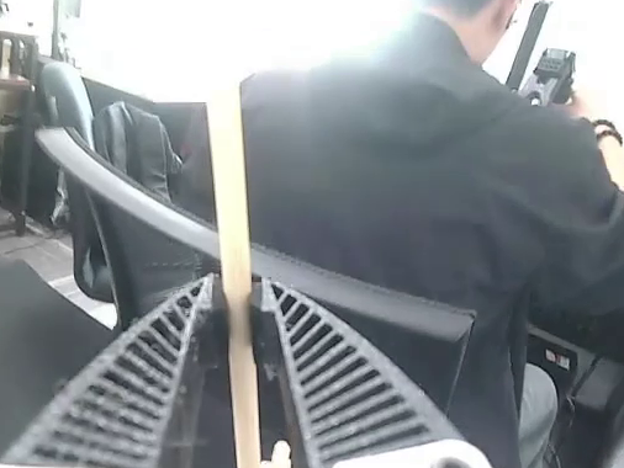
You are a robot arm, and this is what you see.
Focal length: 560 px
In this picture, how far from the camera is the wooden chopstick at (231, 216)? [centimeters] Roughly is fine. -> 13 cm
What is the distance between the spot at pixel (426, 240) and the wooden chopstick at (231, 216), measured point to point? [centimeters] Roughly is fine. -> 35 cm
What's the range from the camera to the spot at pixel (342, 246)? [centimeters] Roughly is fine. -> 47 cm
Which one is farther, camera-wise: the spot at pixel (83, 338) or the spot at pixel (338, 134)? -> the spot at pixel (83, 338)
How far does the spot at pixel (498, 310) lie from the point of view of this shot? [centimeters] Roughly is fine. -> 49 cm
Under 80 cm from the camera, the spot at pixel (618, 59)? -> no
Next, the distance between the spot at pixel (83, 338) and the spot at pixel (226, 121). [centimeters] Roughly is fine. -> 49 cm
How far does the camera sit from the spot at pixel (226, 121)? [centimeters] Roughly is fine. -> 13 cm
